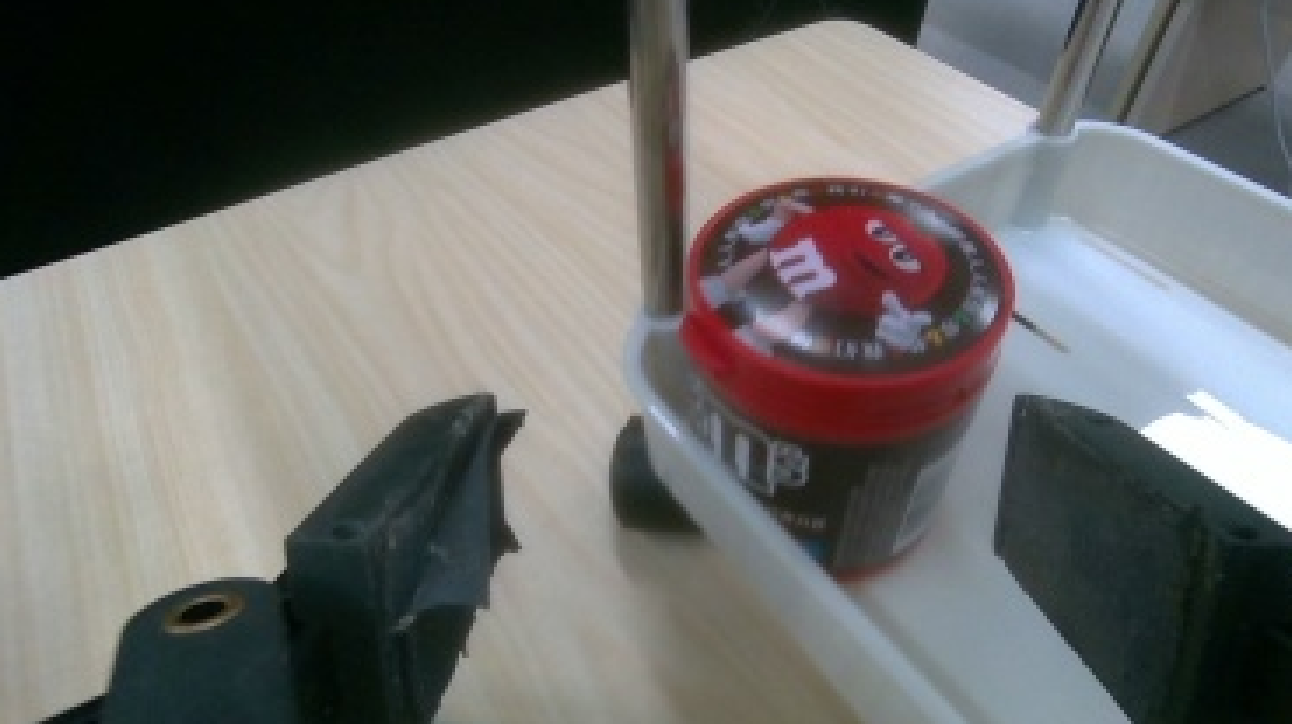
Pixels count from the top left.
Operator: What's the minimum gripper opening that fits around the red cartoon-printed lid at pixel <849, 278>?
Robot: 6.0 centimeters
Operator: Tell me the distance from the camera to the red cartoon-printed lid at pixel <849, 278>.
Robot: 14.4 centimeters
